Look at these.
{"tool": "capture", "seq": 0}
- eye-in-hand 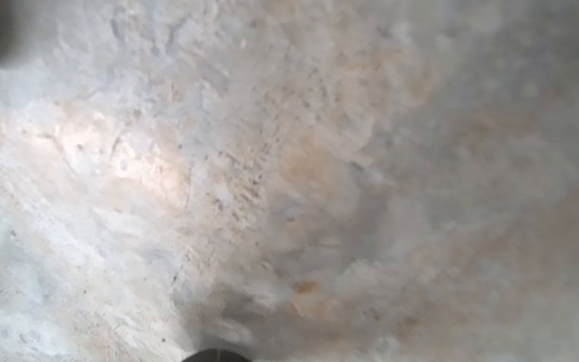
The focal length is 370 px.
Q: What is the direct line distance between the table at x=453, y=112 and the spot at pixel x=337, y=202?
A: Approx. 1.0 inches
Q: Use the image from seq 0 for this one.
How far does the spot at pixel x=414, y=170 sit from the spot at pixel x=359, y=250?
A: Approx. 0.8 inches
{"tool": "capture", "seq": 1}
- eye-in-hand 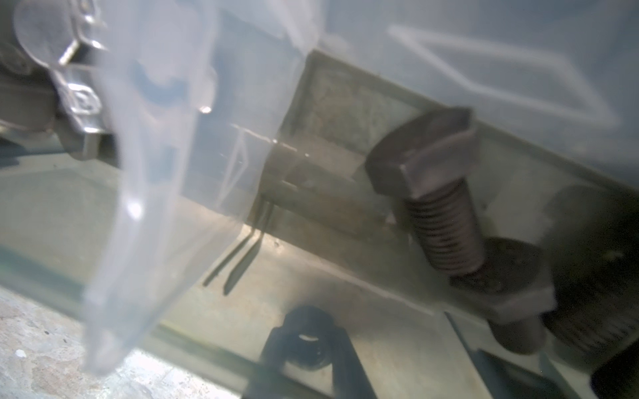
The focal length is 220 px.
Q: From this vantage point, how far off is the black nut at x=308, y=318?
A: Approx. 3.9 inches
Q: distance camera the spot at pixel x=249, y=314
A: Approx. 4.1 inches
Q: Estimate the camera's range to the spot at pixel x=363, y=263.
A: Approx. 3.4 inches
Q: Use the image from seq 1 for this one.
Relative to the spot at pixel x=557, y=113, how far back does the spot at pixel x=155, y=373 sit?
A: Approx. 2.7 inches
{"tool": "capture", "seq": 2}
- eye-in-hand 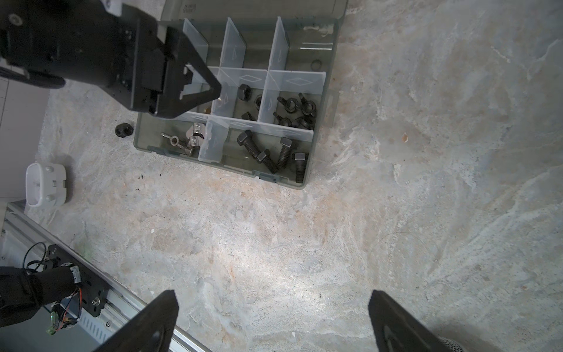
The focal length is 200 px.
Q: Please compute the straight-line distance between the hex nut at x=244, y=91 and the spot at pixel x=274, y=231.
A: Approx. 8.3 inches
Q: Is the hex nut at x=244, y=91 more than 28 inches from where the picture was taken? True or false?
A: False
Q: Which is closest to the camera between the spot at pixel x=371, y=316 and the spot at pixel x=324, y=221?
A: The spot at pixel x=371, y=316
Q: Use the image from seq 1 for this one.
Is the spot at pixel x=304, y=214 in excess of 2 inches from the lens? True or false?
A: True
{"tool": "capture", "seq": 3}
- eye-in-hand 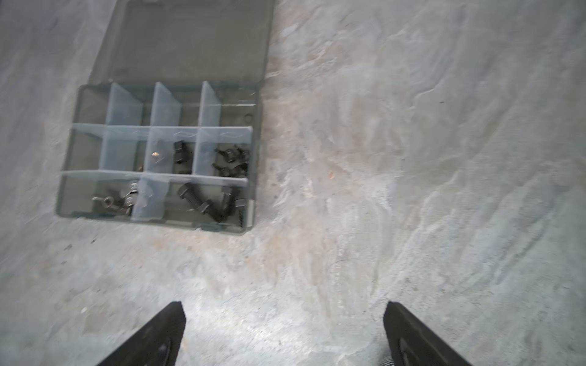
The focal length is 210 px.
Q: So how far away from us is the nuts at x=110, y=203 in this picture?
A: Approx. 13.3 inches
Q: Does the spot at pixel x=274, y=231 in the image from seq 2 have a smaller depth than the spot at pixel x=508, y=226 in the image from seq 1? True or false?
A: False
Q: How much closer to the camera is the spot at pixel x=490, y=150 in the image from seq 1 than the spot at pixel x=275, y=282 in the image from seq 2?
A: 9.5 inches
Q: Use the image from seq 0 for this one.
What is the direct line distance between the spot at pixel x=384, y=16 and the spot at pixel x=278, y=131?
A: Approx. 1.0 inches
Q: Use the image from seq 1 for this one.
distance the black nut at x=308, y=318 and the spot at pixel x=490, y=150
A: Approx. 3.4 inches
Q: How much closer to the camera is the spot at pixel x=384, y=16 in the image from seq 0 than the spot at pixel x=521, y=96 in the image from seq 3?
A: 8.4 inches
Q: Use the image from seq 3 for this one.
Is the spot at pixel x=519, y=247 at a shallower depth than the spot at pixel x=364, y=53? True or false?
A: True
